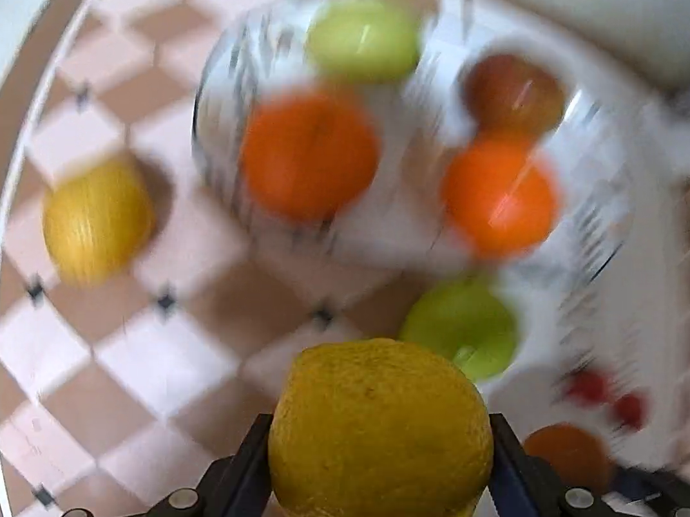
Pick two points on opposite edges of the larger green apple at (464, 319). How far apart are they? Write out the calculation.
Real size ~ 5.4 cm
Edges: (422, 294), (518, 351)
Size in the image = sqrt((518 - 422)**2 + (351 - 294)**2) = 112 px
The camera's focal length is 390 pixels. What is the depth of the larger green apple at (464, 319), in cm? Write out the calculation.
Depth = focal length * real size / size in the image = 390 * 5.4 / 112 = 18.8 cm
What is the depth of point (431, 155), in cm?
21.4
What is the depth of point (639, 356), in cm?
27.7
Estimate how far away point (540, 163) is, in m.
0.179
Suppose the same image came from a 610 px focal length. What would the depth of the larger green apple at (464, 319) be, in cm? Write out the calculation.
Depth = focal length * real size / size in the image = 610 * 5.4 / 112 = 29.4 cm
